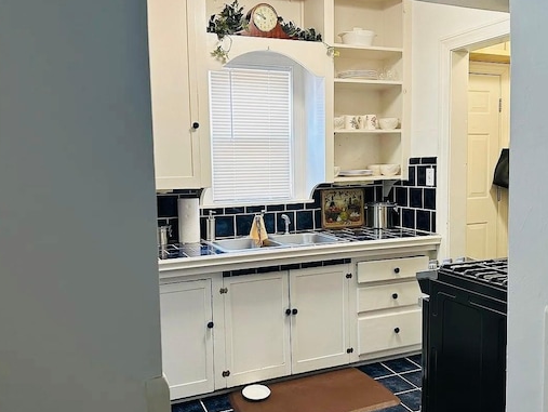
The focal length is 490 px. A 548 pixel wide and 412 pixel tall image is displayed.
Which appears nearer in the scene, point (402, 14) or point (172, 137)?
point (172, 137)

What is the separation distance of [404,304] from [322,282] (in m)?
0.65

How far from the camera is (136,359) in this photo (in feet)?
2.73

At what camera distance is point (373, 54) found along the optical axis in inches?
140

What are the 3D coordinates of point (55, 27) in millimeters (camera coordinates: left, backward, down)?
(331, -734, -270)

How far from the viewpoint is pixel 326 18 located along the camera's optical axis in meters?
3.24

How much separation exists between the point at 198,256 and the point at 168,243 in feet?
1.60

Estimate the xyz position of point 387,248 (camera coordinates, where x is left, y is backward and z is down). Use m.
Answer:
(-0.73, -3.19, 0.27)

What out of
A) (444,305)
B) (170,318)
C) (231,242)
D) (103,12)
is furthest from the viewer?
(231,242)

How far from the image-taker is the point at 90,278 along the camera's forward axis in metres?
0.79

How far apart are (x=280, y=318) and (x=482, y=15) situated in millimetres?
2152

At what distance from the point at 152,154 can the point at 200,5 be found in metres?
2.33

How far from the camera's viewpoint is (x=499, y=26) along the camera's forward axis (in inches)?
111

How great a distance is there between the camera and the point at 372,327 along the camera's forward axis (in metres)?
3.23

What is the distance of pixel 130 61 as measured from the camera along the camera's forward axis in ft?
2.57

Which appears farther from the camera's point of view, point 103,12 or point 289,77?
point 289,77

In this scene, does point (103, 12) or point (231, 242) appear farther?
point (231, 242)

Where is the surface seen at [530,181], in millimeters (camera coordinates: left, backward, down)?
(-696, -1349, -68)

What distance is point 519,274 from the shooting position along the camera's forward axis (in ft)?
4.58

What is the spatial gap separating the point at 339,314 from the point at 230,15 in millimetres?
1994

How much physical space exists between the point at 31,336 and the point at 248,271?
6.93 feet

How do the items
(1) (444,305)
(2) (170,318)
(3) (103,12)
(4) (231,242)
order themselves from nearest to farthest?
(3) (103,12) → (1) (444,305) → (2) (170,318) → (4) (231,242)

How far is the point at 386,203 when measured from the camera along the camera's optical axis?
3.73m
